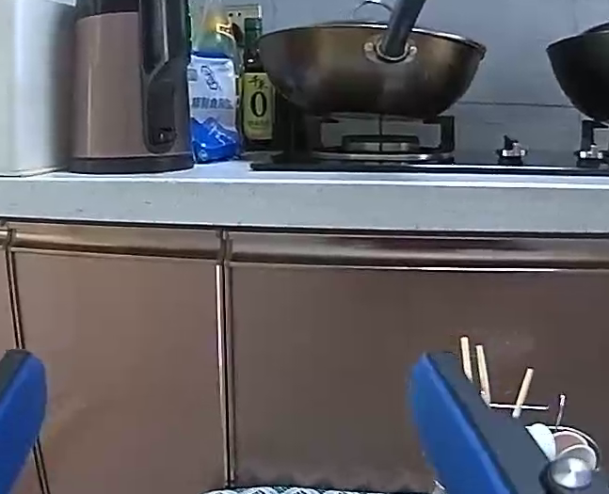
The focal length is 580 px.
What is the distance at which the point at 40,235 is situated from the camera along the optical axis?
1.938 ft

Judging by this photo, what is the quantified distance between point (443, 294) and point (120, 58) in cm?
41.8

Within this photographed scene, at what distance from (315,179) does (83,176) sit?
0.248 m

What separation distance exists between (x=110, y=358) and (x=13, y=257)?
16.1 centimetres

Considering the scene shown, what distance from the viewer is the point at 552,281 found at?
525 millimetres

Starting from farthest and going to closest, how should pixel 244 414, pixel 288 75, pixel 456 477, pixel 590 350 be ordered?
pixel 288 75, pixel 244 414, pixel 590 350, pixel 456 477

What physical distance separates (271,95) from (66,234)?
0.533 meters

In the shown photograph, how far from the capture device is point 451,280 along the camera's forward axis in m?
0.538

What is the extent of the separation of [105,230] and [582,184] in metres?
0.482

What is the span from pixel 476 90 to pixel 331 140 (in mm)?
332

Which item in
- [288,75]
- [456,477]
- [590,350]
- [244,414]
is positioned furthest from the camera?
[288,75]

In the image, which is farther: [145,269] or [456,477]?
[145,269]

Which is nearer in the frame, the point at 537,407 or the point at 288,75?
the point at 537,407

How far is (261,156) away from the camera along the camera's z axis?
835 mm

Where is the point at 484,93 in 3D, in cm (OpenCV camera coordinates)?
(34.8, -28.4, 104.1)

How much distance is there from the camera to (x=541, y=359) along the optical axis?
54.5cm

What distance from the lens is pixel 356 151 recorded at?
80.7 centimetres

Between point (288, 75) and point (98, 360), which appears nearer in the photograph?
point (98, 360)

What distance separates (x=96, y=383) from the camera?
0.622m

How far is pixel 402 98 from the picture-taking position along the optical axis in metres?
0.730

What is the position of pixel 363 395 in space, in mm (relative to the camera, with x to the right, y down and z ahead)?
(63, 152, 579)

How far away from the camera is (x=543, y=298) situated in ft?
1.741

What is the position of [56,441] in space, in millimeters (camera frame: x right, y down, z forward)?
(-303, 251, 652)
